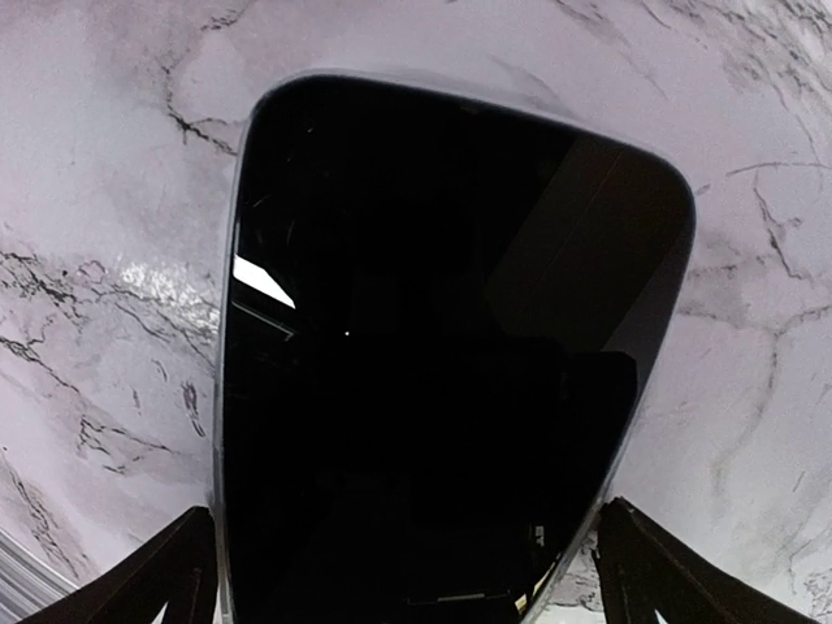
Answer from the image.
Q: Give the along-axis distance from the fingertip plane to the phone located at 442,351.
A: 0.008 m
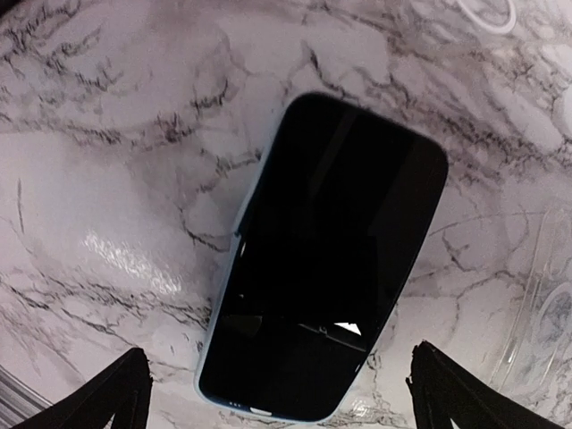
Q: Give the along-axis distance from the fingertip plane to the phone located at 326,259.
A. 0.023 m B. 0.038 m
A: B.
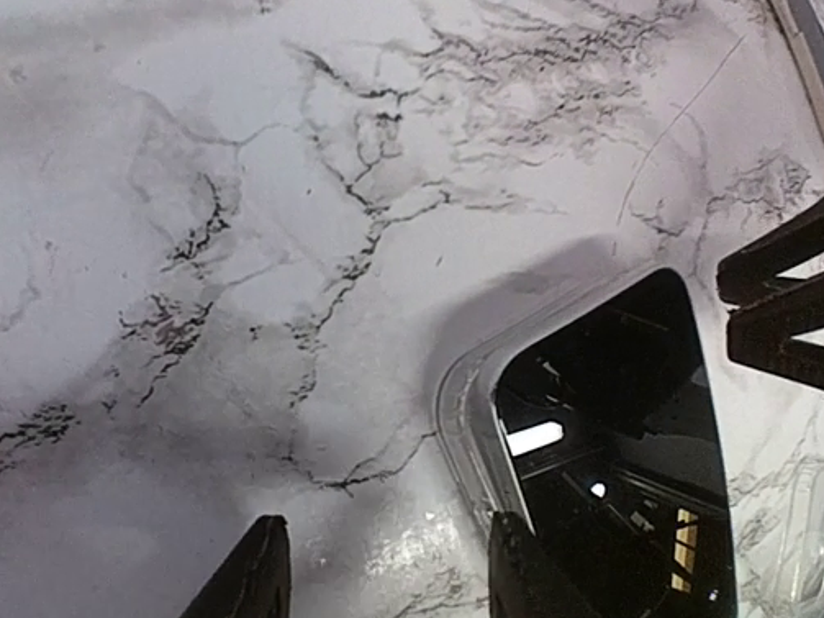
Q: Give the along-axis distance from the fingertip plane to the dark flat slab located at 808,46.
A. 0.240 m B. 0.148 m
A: A.
